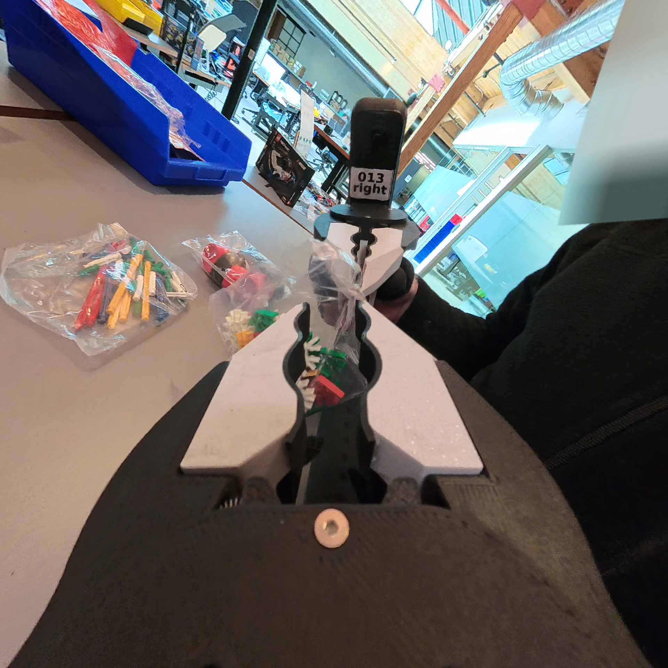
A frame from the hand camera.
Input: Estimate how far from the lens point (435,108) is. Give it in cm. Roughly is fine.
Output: approx. 326 centimeters
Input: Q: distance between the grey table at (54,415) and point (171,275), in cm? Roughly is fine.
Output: approx. 18 centimeters
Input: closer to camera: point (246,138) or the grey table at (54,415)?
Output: the grey table at (54,415)
